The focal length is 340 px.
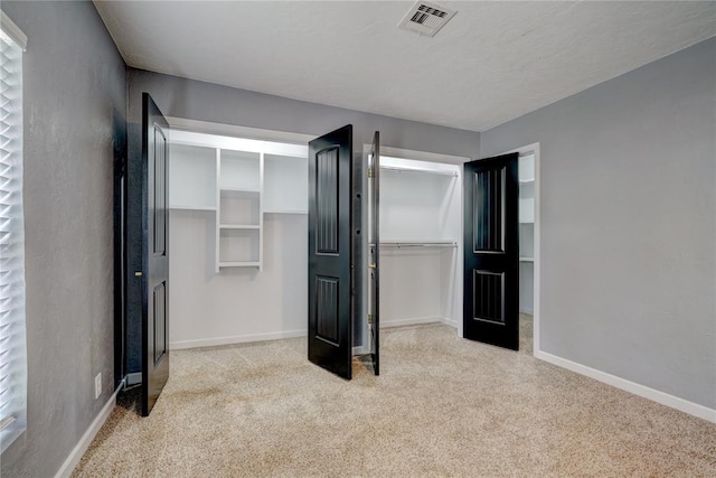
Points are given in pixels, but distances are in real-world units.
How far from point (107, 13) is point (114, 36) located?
26 cm

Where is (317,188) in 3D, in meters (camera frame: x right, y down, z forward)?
(-0.39, -0.47, 3.25)

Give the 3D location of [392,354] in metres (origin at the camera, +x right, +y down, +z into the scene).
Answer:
(0.35, 1.19, 3.55)

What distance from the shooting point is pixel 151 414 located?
2281 mm

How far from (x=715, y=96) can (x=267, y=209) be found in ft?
12.5

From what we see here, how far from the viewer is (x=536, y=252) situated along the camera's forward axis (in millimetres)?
3506

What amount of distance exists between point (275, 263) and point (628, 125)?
12.0 ft

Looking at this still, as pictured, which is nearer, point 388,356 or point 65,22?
point 65,22

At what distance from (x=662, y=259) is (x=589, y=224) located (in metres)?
0.61

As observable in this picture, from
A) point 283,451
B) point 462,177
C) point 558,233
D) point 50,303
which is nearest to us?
point 50,303

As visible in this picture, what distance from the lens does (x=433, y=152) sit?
394cm

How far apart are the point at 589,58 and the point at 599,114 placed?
23.9 inches

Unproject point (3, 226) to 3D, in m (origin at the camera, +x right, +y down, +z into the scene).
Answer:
(-1.29, -0.04, 1.25)

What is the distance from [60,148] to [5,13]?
59 cm

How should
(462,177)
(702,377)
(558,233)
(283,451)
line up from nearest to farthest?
(283,451), (702,377), (558,233), (462,177)

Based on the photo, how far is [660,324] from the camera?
2.53 meters

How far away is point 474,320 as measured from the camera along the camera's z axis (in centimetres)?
405

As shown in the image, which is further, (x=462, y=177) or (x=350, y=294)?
(x=462, y=177)

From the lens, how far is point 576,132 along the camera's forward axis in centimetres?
312

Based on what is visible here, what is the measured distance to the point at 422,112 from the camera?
142 inches

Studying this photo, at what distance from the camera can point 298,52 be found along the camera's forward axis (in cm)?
248

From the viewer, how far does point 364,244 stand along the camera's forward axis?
140 inches

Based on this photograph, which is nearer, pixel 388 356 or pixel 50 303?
pixel 50 303
